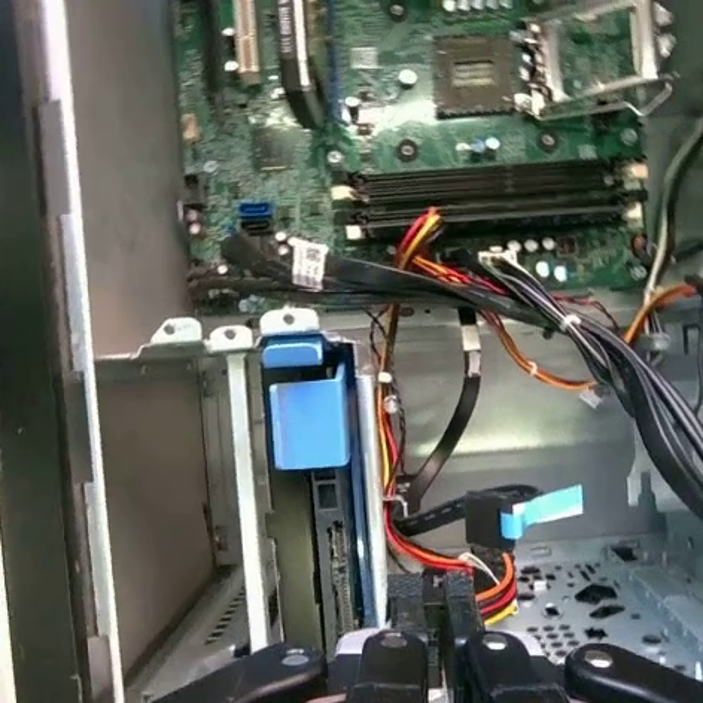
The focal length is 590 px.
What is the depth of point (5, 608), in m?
0.162
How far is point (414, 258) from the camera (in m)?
0.269
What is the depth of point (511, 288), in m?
0.259
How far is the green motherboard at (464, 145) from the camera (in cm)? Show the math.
Physical span ≈ 24.2 cm
Edges: (183, 145), (641, 145)
Span in the image = 641 − 183 = 458 px
Distance = focal length × physical span ÷ span in the image = 590 × 24.2 ÷ 458 = 31.2 cm
